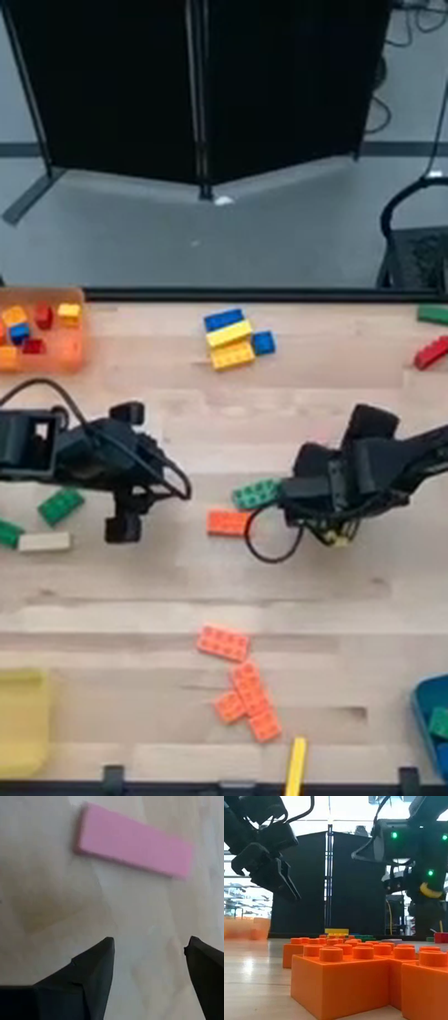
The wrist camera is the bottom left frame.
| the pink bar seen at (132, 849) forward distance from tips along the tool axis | 1.3in. |
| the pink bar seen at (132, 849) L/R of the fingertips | Left. |
